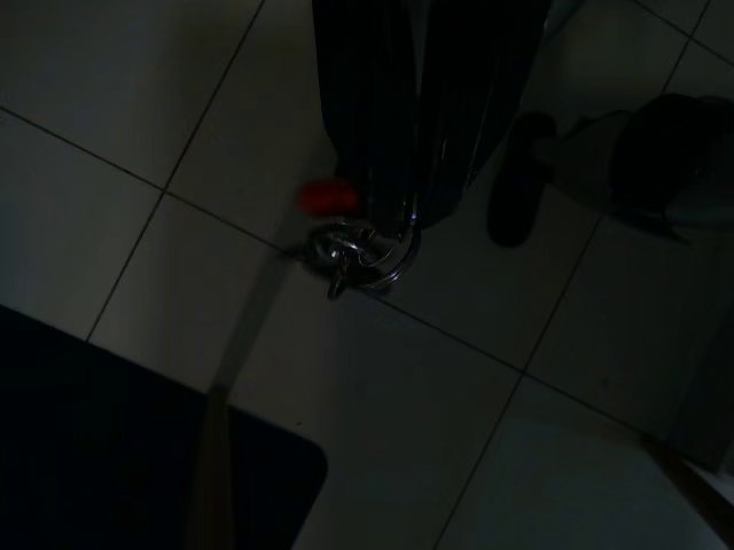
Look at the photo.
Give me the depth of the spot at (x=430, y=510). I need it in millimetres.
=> 679 mm from the camera.
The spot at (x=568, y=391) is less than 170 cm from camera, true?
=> Yes
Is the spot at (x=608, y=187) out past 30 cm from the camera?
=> Yes
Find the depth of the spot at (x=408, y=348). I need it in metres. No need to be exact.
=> Depth: 0.68 m.
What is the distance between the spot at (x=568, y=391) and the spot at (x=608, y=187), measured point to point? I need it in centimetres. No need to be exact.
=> My estimate is 40 cm.
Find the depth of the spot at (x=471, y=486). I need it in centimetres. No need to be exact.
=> 70 cm.
